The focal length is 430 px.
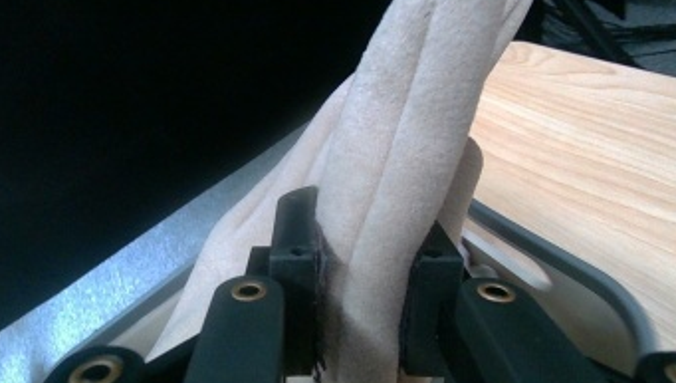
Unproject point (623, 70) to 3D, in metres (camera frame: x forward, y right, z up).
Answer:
(0.370, 0.231, 0.098)

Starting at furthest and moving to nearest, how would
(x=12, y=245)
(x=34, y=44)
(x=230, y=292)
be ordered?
(x=12, y=245) > (x=34, y=44) > (x=230, y=292)

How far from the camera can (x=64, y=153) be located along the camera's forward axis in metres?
0.926

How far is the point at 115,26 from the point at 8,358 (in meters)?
1.096

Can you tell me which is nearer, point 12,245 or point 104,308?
point 12,245

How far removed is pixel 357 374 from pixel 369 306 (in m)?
0.014

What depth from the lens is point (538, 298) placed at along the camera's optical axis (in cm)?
21.9

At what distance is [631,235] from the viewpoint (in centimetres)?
27.5

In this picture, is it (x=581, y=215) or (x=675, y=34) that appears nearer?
(x=581, y=215)

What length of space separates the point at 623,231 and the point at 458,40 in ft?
0.854

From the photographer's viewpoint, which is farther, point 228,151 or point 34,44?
point 228,151

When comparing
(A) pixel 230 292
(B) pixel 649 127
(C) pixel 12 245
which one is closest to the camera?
(A) pixel 230 292

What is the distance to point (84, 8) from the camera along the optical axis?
0.786 metres

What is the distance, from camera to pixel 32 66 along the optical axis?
2.591 ft

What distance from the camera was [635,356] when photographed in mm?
157

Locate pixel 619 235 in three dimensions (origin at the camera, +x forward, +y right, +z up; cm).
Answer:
(27.7, 17.2, -2.7)

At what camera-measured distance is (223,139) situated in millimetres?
1160

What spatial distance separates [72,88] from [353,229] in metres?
0.974

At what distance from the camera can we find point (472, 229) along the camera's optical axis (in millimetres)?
242

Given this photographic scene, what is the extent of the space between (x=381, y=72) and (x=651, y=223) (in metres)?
0.271

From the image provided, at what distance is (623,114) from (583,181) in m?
0.073

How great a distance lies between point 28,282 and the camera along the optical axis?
3.477 ft

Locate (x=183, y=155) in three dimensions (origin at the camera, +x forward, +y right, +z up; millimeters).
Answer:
(1113, -410, 94)
